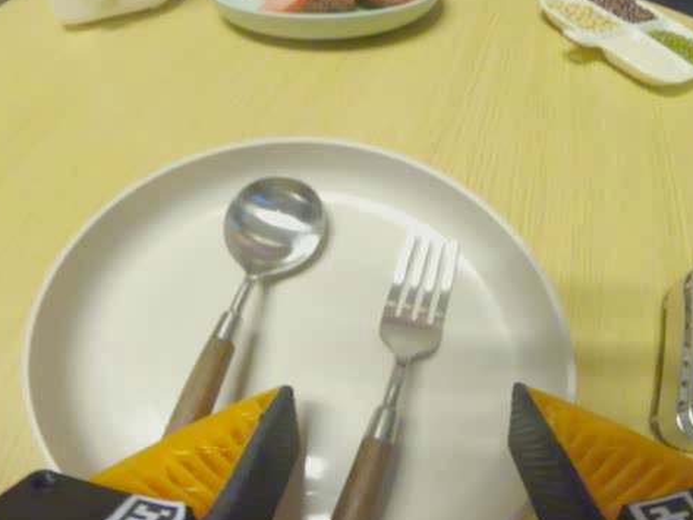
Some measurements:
What distance is the spot at 481,164 from the camera at? Measure in millimeters.
268mm
What distance is the spot at 531,56 from the camera at? Measure in millimeters.
334mm
What distance is the spot at 544,21 from the camera at? Measure in millimeters.
369mm
What distance is the spot at 91,352 from the camera at? Measure in millimeters.
195mm
